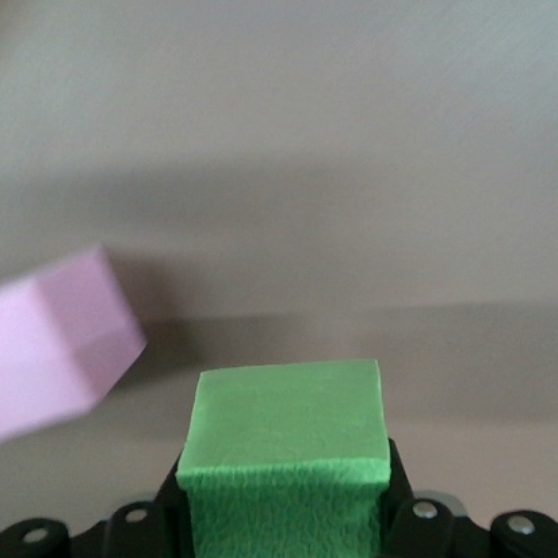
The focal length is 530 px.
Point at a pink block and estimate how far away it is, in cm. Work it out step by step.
Position in the image: (18, 359)
Endpoints: (1, 286), (57, 421)
Size in pixels = √((57 − 1)² + (421 − 286)²) = 146 px
True size ≈ 5.8 cm
Distance = focal length × true size / size in pixels = 530 × 5.8 / 146 = 21.1 cm
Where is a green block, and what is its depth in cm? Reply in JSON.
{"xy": [283, 471], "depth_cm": 12.0}
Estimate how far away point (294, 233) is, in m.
0.251
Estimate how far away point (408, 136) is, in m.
0.235
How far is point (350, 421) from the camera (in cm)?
13.6
